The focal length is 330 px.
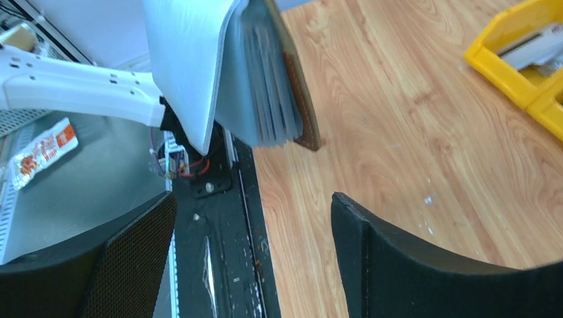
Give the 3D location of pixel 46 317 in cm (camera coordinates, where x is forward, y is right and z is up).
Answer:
(5.9, -4.5, -3.0)

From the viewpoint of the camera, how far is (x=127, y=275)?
0.309 feet

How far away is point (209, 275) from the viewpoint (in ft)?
1.50

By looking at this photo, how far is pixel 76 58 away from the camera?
2.244ft

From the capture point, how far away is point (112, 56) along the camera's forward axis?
0.72m

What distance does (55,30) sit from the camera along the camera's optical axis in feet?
2.05

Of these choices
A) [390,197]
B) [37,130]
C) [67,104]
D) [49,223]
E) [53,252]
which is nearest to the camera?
[53,252]

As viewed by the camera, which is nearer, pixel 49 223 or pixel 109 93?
pixel 109 93

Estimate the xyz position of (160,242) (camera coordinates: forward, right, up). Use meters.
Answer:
(0.123, -0.047, -0.032)

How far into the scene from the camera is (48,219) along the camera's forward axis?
57.8cm

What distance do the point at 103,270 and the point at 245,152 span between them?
1.543 feet

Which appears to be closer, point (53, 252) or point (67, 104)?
point (53, 252)

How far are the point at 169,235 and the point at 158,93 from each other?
1.124 feet

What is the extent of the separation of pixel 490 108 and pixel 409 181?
0.535 feet

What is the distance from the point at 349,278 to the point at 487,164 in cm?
40.9

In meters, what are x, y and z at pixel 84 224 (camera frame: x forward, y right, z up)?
(0.553, -0.346, -0.116)

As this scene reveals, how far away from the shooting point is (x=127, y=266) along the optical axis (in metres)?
0.09

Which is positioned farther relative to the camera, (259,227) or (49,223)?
(49,223)

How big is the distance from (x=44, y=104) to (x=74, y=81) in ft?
0.15

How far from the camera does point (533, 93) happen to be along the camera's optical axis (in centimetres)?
42.5

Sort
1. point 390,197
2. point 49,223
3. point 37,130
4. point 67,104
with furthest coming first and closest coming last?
point 37,130 > point 49,223 > point 390,197 > point 67,104

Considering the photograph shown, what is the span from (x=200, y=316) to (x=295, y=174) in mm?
240

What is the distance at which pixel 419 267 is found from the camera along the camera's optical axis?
67 mm
